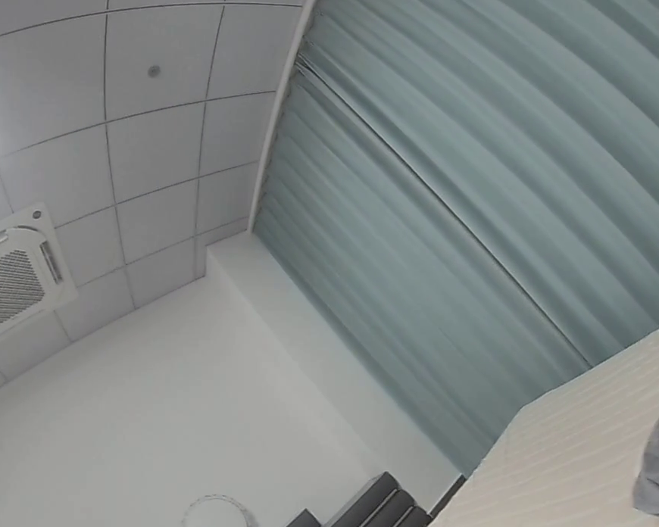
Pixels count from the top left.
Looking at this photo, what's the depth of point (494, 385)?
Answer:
217.4 centimetres.
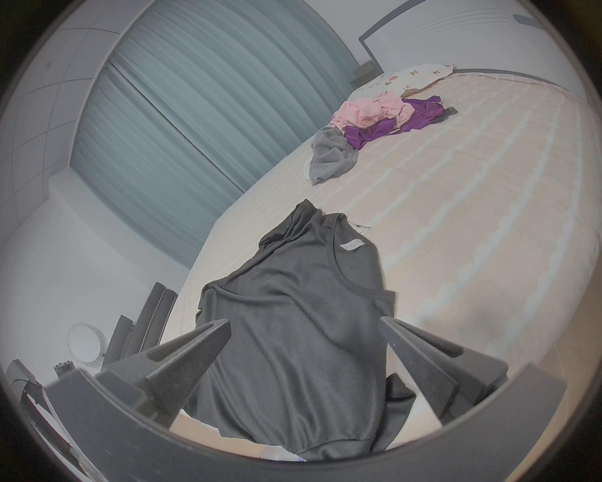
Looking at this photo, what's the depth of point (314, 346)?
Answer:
18.0 centimetres.
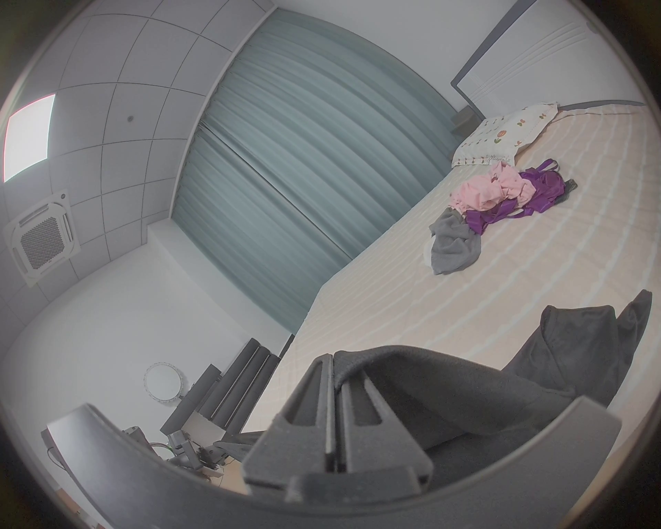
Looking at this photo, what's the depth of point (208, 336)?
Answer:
214.7 centimetres.
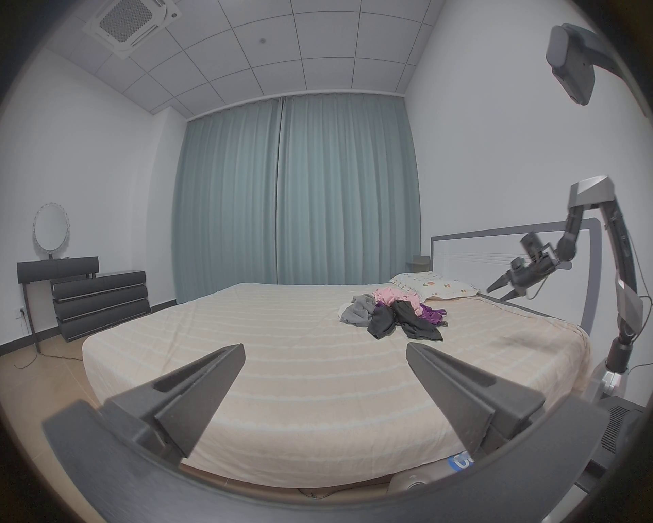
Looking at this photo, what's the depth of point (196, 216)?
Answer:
200.3 centimetres.
